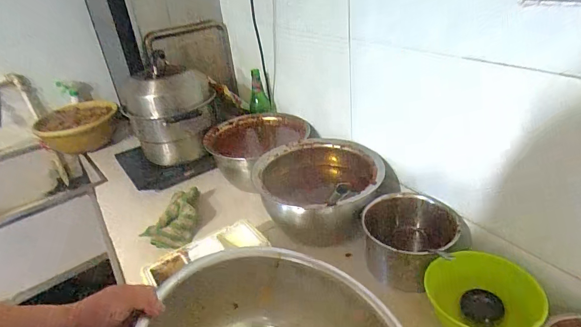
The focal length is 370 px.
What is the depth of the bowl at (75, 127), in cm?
142.5
